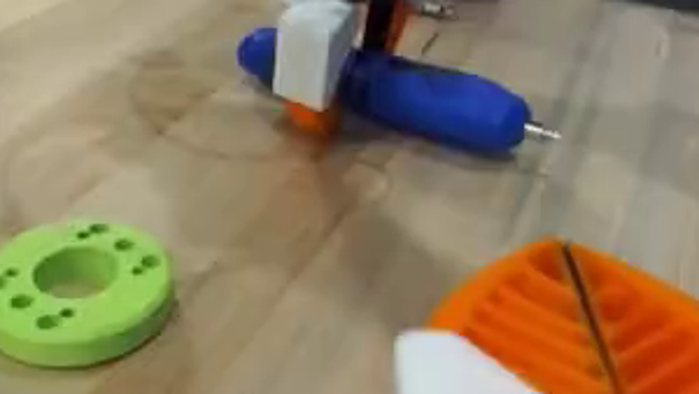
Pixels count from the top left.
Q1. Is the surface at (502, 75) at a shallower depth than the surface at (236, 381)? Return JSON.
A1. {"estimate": false}

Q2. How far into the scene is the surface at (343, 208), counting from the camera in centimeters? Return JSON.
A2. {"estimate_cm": 49.0}

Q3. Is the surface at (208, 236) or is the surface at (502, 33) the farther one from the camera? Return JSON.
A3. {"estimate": "surface at (502, 33)"}

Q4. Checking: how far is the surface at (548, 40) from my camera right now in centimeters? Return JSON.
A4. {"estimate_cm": 71.5}

